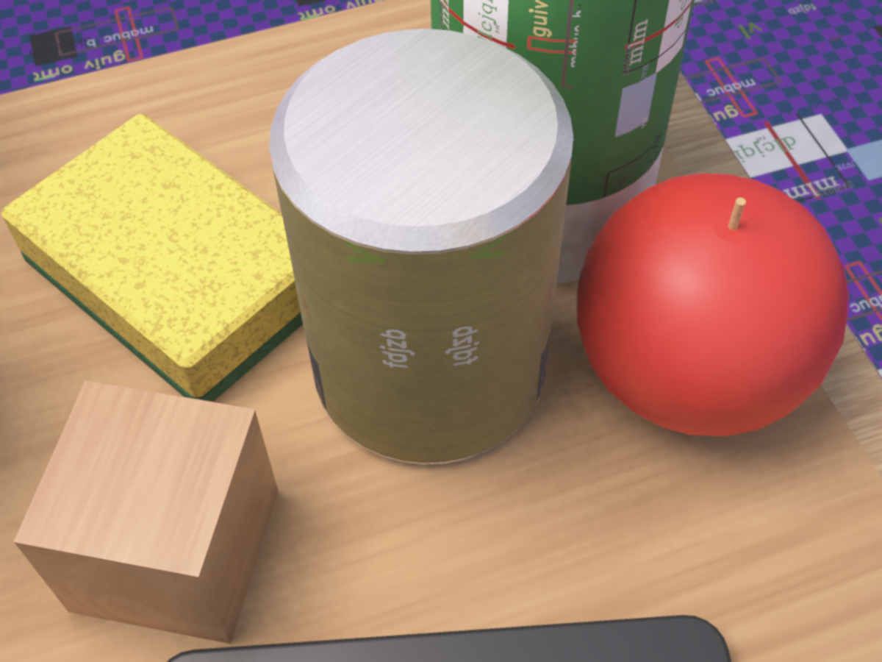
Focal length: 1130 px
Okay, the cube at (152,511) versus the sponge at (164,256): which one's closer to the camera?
the cube

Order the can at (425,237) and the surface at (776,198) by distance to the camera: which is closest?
the can at (425,237)

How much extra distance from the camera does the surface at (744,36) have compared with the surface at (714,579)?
1095 mm

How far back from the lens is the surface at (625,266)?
310 mm

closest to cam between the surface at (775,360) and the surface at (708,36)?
the surface at (775,360)

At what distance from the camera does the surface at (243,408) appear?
301 mm

